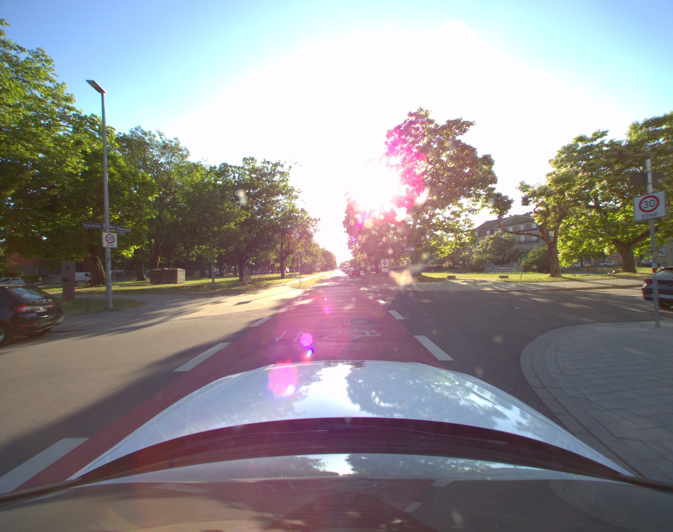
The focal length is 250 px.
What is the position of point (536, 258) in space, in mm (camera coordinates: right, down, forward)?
(43919, -1250, 56724)

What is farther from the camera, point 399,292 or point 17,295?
point 399,292

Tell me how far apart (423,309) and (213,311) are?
8114mm

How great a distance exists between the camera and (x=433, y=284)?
19.5 meters

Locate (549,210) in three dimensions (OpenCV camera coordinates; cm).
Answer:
(1798, -463, 2175)

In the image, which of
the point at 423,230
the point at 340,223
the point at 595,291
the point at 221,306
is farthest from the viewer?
the point at 340,223

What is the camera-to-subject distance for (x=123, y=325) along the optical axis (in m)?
8.04

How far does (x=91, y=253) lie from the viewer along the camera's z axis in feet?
72.1

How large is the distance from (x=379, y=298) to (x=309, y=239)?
24.5 metres

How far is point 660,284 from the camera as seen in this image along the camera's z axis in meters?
7.75

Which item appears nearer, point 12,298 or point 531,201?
point 12,298

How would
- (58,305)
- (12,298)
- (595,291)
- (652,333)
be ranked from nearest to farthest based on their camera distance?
(652,333) < (12,298) < (58,305) < (595,291)

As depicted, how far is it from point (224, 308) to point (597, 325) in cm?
1207

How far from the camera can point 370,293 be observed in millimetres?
14612

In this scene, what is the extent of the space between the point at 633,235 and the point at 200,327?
36002 millimetres

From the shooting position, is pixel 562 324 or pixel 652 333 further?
pixel 562 324

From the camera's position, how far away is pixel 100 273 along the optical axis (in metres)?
22.5

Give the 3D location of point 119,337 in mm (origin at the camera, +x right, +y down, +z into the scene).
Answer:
(-5492, 1777, 6245)

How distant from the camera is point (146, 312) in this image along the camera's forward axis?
9.86 m

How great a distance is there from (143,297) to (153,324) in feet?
24.8

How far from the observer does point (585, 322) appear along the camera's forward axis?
6.60 m

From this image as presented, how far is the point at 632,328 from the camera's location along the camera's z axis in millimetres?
5550

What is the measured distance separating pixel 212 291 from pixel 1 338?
10813 mm
